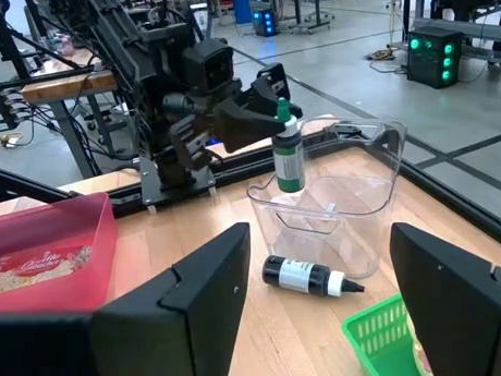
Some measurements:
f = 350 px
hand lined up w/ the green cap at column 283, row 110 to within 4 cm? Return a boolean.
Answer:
True
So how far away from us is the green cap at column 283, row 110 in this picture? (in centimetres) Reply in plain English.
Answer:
The z-distance from the camera to the green cap at column 283, row 110 is 38.5 cm.
